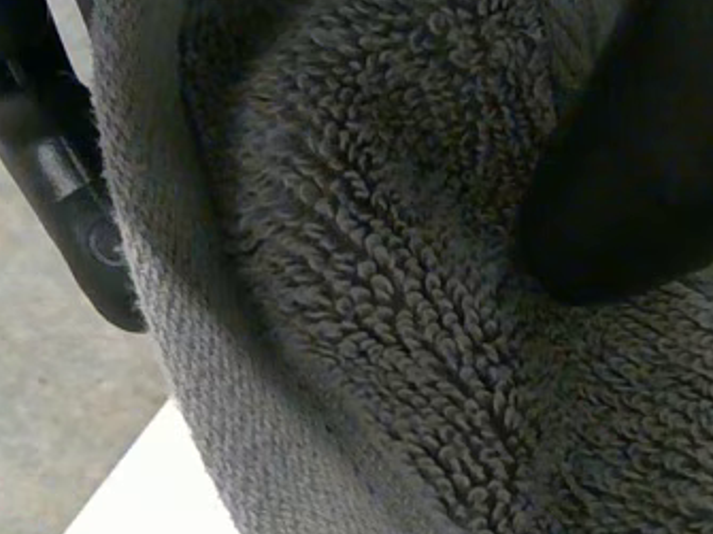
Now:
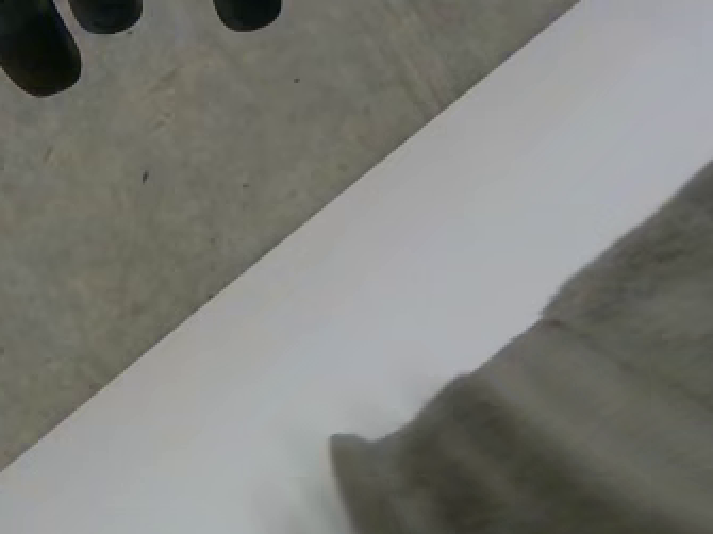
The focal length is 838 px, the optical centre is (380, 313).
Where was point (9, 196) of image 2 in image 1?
[10, 199]
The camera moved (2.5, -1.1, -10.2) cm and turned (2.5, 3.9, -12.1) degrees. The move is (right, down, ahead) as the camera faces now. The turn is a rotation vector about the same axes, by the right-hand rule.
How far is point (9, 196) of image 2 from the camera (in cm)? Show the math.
Match in image 1: (10, 199)
Lens distortion: small
With the camera's turn undone = (10, 199) rotated by (-2.5, -3.9, 12.1) degrees = (-27, 150)
Disparity in y = 150 - 196 = -46 px
Pixels from centre = 150 - 313 = -163 px
Depth = (focal length · move down - pixels from centre · move ahead) / disparity = (838 · (-1.1) - (-163) · (-10.2)) / (-46) = (-921.8 - 1662.6) / (-46) = -2584.4 / (-46) = 56.2 cm
